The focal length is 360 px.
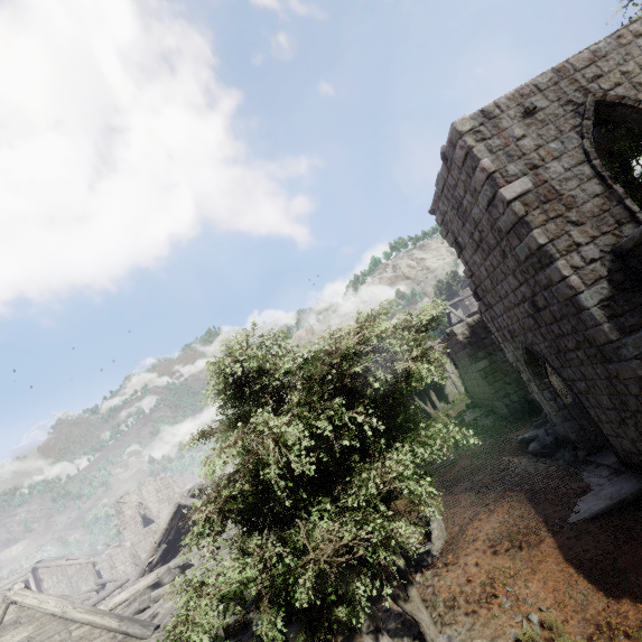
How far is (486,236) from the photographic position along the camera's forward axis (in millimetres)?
10043

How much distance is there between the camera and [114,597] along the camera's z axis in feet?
57.9

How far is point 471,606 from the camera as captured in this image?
7.56m

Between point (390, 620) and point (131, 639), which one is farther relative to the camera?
point (131, 639)

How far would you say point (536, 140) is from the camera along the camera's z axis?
8388 mm

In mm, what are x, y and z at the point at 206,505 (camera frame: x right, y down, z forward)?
(-2065, 3362, 6536)

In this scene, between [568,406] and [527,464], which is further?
[527,464]

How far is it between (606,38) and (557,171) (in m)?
3.75

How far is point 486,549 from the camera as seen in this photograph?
28.7 ft

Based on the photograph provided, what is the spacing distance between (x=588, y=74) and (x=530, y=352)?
24.8 feet

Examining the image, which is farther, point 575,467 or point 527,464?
point 527,464

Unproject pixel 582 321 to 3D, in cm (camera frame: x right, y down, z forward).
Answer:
(593, 1, 795)

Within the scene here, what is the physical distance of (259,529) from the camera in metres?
6.91

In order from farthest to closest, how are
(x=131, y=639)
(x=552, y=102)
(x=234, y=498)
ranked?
(x=131, y=639)
(x=552, y=102)
(x=234, y=498)

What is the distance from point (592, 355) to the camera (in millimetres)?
8264

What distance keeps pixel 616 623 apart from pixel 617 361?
4.81 m

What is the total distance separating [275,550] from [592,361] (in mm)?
8174

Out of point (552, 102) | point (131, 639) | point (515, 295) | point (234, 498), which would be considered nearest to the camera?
point (234, 498)

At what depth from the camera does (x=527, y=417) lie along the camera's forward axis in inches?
653

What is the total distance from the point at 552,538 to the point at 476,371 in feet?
33.8

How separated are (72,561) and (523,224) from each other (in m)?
60.3

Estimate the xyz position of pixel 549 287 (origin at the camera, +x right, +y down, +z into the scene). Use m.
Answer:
(5.51, -0.80, 8.47)

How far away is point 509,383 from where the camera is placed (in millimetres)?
17309
